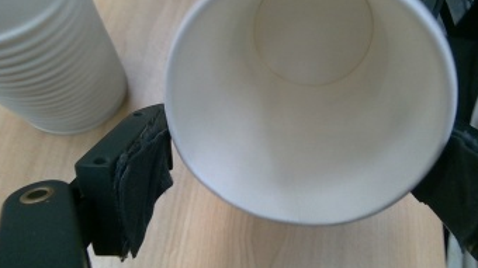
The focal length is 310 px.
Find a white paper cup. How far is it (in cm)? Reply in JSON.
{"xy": [311, 90], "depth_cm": 12.8}
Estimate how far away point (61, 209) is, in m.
0.060
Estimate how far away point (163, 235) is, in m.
0.189
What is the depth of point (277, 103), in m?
0.123
